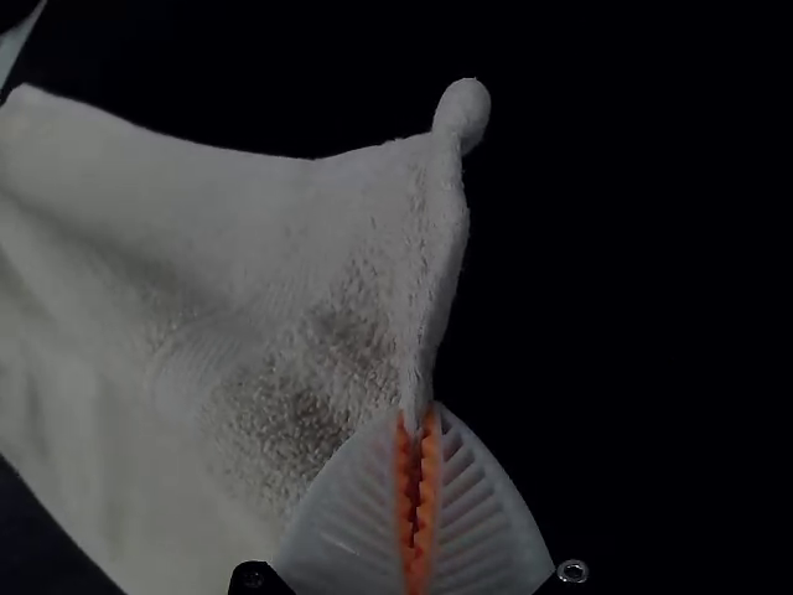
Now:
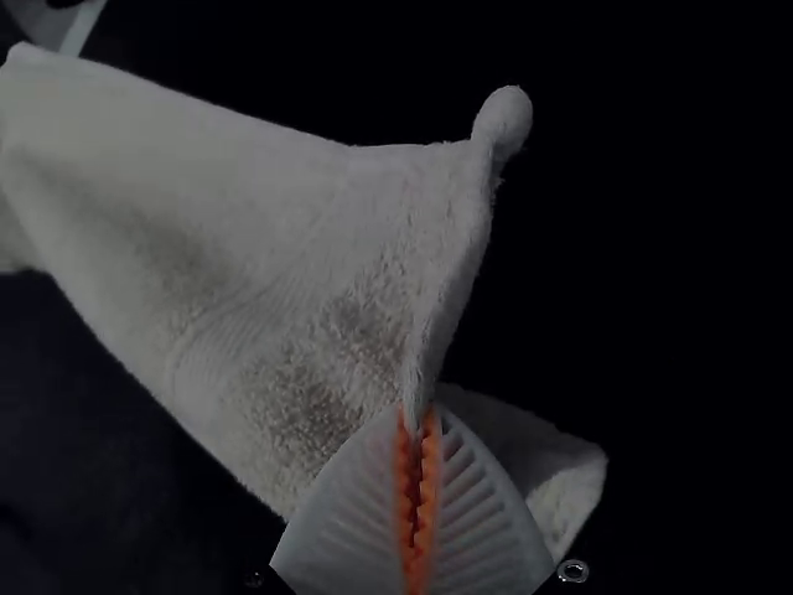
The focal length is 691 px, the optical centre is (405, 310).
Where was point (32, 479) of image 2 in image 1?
out of view
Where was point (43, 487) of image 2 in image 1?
out of view
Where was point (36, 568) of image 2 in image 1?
out of view
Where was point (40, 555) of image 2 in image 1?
out of view
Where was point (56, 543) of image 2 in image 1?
out of view
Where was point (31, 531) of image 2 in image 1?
out of view
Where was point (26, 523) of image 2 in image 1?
out of view
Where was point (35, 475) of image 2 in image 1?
out of view
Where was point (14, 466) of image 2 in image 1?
out of view
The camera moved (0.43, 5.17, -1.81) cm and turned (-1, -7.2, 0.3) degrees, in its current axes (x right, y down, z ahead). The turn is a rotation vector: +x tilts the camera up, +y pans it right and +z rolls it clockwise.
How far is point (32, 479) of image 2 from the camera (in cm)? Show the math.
In image 1: out of view, so can't triangulate
Depth ≈ 43.9 cm
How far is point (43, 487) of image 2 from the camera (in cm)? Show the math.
In image 1: out of view, so can't triangulate
Depth ≈ 42.3 cm
